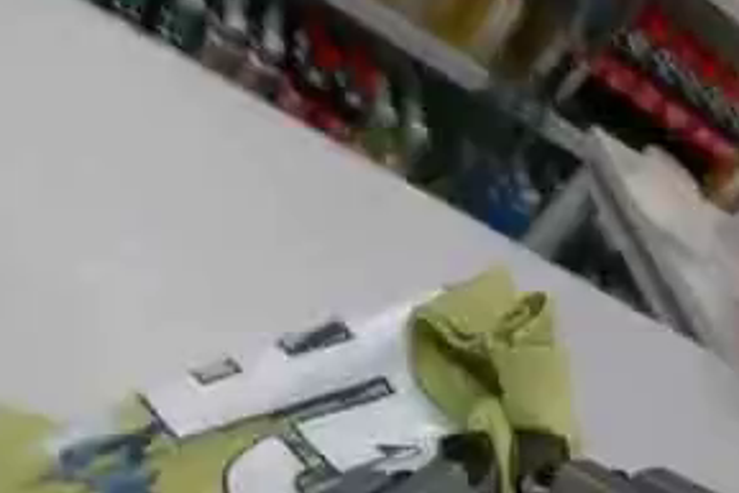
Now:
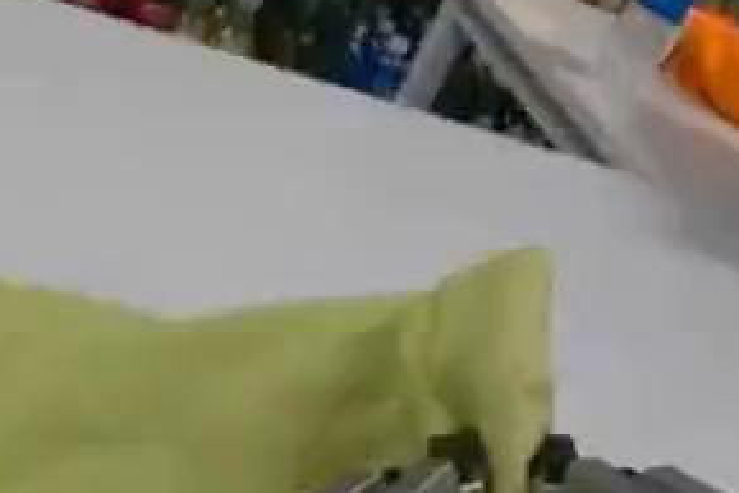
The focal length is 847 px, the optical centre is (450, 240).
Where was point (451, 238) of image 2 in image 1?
[576, 371]
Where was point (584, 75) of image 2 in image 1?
[690, 262]
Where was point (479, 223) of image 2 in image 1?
[597, 365]
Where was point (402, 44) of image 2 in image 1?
[534, 197]
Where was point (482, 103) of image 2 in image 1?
[591, 260]
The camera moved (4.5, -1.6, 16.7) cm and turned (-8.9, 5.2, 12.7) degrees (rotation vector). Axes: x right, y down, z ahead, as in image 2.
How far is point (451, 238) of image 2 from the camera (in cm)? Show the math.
In image 1: (576, 371)
Lens distortion: small
Without the rotation = (576, 371) rotated by (8.9, -5.2, -12.7) degrees = (509, 217)
Parallax in x = 509 − 451 = 58 px
Pixels from centre = 509 − 450 = 59 px
Depth = (focal length × move right − pixels from centre × move ahead) / parallax = (847 × 4.5 − 59 × 16.7) / 58 = (3811.5 − 985.3) / 58 = 2826.2 / 58 = 48.7 cm
